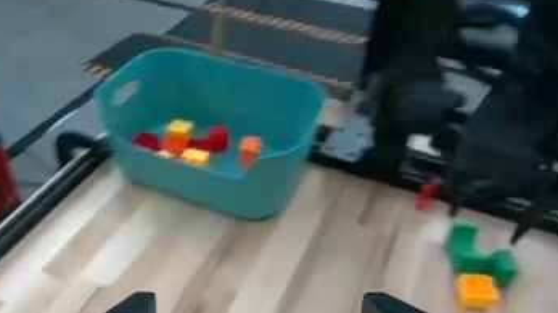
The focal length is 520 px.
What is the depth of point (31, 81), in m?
2.602
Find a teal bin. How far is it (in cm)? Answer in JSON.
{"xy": [179, 82], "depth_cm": 77.4}
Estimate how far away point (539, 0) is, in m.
0.341
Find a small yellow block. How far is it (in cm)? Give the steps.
Position in the image: (475, 286)
Edges: (457, 292), (497, 292)
Apparent span = 497 - 457 = 40 px
Physical span: about 4.3 cm
Distance = focal length * physical span / apparent span = 520 * 4.3 / 40 = 55.9 cm
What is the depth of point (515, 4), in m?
1.030
